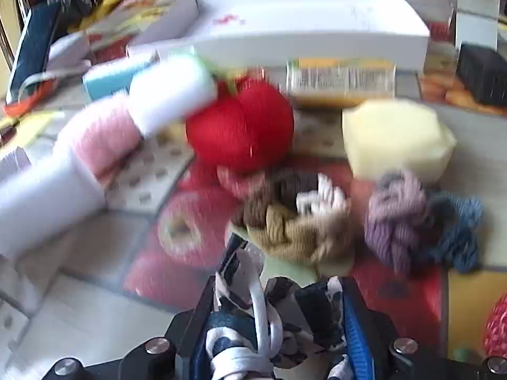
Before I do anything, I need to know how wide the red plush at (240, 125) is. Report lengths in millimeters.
Approx. 52 mm

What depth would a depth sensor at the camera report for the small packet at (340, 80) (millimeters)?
Approx. 191 mm

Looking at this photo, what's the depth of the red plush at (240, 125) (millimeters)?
Approx. 170 mm

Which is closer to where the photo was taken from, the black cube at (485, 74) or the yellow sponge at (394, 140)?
The yellow sponge

